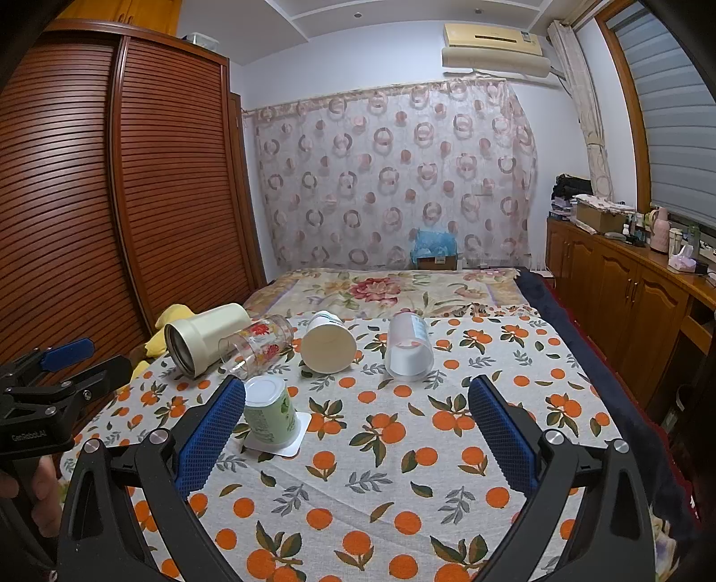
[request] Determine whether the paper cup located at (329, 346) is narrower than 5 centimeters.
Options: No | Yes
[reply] No
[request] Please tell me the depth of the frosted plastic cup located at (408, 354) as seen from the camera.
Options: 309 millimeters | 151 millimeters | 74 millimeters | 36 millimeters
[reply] 309 millimeters
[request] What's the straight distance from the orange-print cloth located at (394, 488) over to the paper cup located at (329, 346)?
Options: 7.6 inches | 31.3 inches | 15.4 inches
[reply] 7.6 inches
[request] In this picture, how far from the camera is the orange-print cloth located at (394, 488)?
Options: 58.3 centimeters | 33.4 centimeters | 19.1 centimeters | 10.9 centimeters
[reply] 19.1 centimeters
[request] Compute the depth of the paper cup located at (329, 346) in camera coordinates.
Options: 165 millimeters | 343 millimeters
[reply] 343 millimeters
